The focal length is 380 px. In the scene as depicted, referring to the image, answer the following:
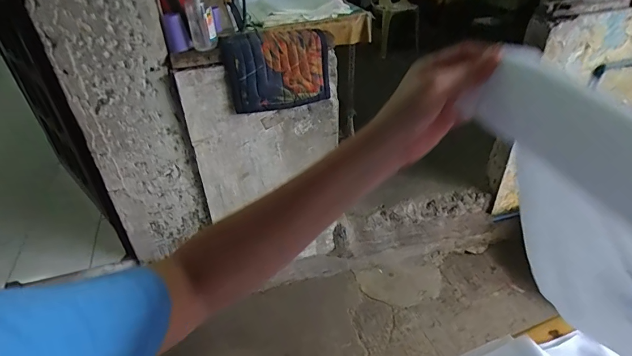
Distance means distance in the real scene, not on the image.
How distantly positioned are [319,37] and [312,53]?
0.174ft

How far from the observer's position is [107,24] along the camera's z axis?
1.045m

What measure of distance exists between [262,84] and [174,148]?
15.08 inches

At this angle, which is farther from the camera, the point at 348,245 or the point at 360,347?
the point at 348,245

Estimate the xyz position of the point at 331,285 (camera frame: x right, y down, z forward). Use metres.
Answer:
(0.070, 0.482, 1.696)

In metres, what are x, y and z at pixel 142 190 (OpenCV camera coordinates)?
(-0.614, 0.045, 1.339)

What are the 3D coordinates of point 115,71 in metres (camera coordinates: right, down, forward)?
(-0.591, -0.313, 1.114)

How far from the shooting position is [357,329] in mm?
1483

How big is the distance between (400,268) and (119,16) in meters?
1.490

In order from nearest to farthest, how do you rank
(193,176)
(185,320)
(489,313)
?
(185,320)
(193,176)
(489,313)

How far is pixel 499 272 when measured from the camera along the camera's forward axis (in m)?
1.815

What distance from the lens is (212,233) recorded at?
342 mm

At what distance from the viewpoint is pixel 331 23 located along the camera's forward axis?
164.5cm

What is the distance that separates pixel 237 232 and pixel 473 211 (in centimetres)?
185.0

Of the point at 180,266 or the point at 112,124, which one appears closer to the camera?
the point at 180,266

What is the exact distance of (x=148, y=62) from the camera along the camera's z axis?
1.099 meters

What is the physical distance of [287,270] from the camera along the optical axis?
1696 mm

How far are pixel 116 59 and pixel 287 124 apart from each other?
0.553 m

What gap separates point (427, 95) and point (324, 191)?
11.7 cm

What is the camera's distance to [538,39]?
4.920 ft

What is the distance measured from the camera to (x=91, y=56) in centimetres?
107.2

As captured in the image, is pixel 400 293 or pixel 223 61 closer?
pixel 223 61

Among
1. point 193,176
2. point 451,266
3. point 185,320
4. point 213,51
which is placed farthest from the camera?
point 451,266
